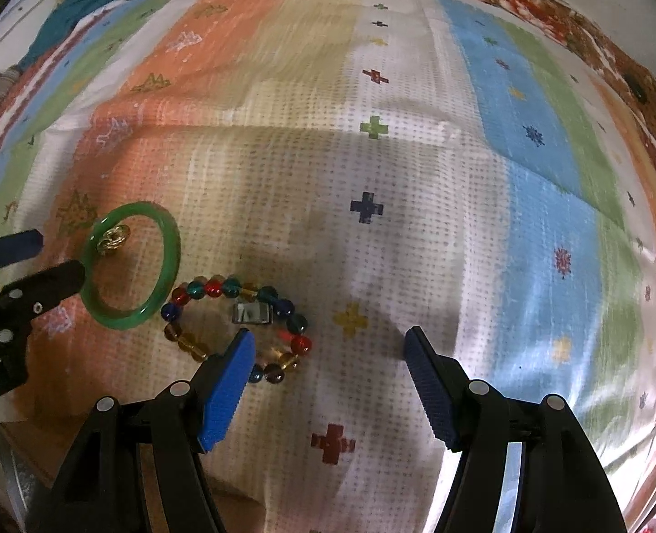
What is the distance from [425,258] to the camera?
0.430 ft

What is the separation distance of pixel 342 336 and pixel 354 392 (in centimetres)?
2.6

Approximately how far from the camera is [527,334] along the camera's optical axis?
0.125m

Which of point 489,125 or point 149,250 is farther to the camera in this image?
point 489,125

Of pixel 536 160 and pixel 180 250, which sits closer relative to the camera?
pixel 180 250

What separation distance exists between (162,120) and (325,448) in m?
0.221

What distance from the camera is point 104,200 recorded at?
134 mm

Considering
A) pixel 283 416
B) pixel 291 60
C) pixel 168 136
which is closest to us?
pixel 283 416

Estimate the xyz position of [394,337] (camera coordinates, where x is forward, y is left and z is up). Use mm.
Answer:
(121, -30, -32)

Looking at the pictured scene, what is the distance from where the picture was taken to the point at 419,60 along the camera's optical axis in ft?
0.582

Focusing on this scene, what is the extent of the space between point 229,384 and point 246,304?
0.046 metres

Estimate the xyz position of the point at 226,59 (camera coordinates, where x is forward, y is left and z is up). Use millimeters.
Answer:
(170, 84, 168)

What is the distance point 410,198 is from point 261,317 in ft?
0.310

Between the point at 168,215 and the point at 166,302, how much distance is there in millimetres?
48

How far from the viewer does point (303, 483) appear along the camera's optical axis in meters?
0.100

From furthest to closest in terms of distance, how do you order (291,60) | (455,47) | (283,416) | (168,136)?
(455,47)
(291,60)
(168,136)
(283,416)

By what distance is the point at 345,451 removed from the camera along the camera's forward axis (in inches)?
4.16

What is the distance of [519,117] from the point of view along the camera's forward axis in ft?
0.563

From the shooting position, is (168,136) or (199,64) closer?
(168,136)

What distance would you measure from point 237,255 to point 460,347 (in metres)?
0.118

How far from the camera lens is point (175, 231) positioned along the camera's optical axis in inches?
5.23

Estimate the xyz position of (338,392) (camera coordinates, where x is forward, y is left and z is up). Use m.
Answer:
(0.115, -0.004, -0.056)

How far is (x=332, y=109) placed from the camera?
151 millimetres
